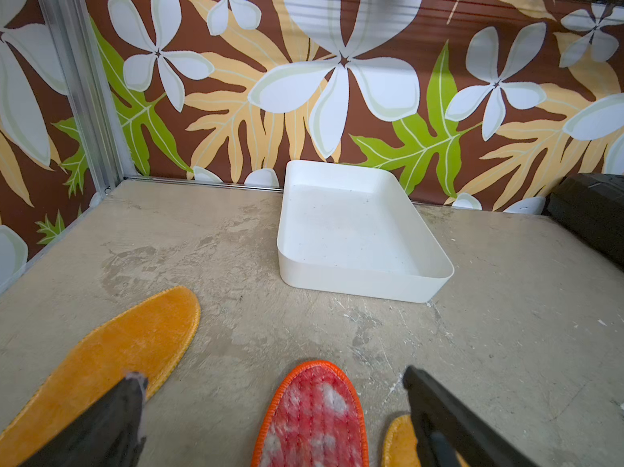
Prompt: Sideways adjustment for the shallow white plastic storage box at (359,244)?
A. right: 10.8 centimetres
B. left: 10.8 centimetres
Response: A

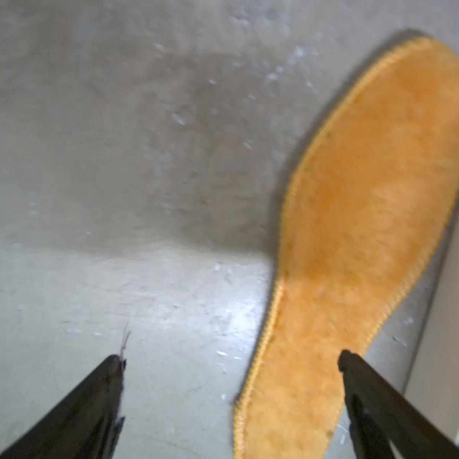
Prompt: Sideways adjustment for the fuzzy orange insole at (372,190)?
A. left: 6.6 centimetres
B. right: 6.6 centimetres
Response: B

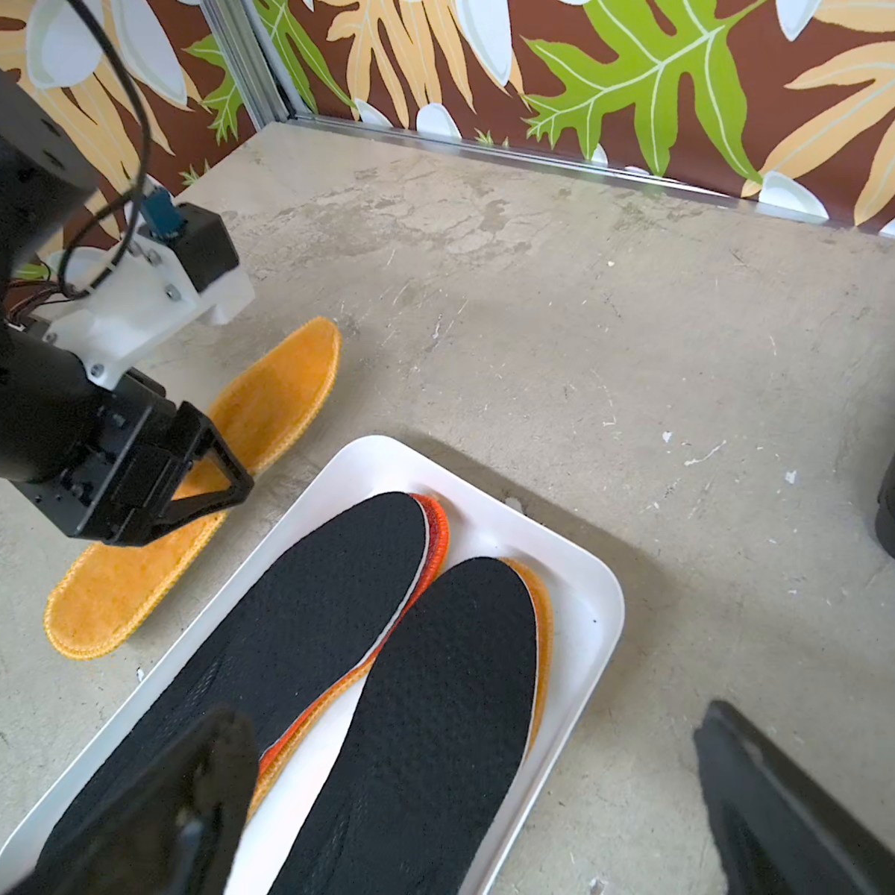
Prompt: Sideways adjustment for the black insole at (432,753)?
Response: left: 1.7 centimetres

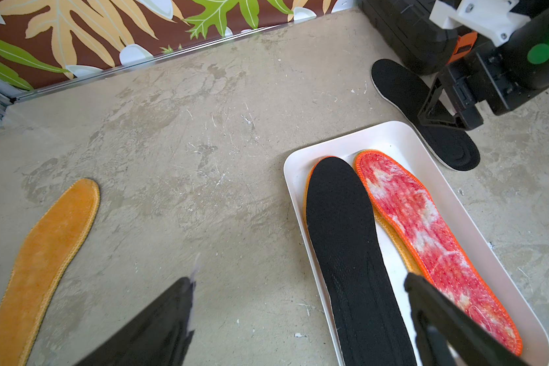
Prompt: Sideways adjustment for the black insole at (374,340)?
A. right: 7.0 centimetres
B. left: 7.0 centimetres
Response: A

